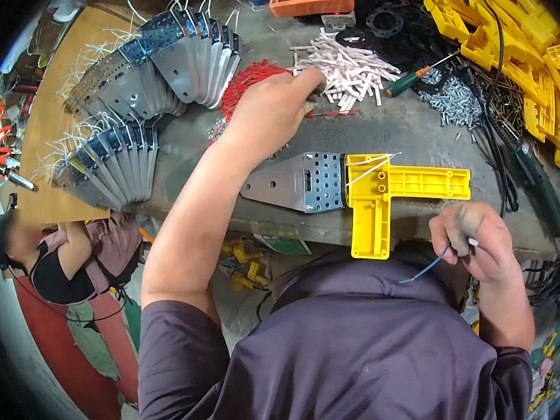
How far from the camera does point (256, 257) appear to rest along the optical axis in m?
1.095

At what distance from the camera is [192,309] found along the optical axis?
0.222m

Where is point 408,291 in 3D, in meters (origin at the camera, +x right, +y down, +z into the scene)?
(0.174, 0.109, 0.239)

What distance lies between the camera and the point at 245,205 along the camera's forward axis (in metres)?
0.289

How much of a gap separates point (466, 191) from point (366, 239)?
0.136 m

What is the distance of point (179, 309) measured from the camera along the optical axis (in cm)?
20.8

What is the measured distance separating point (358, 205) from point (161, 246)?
0.241 m

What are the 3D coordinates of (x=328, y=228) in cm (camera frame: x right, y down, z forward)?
(6.0, 2.3, 25.9)

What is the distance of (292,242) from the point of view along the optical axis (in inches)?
12.56

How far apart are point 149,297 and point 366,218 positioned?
11.14 inches

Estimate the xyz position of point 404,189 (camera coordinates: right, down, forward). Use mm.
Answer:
(136, -24, 207)

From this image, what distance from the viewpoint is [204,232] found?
22.9 cm

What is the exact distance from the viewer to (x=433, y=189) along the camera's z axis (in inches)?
7.63

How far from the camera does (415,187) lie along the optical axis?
203mm

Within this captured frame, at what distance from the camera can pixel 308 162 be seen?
243 mm

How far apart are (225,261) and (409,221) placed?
110.0 centimetres

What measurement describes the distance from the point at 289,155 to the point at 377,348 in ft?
0.795
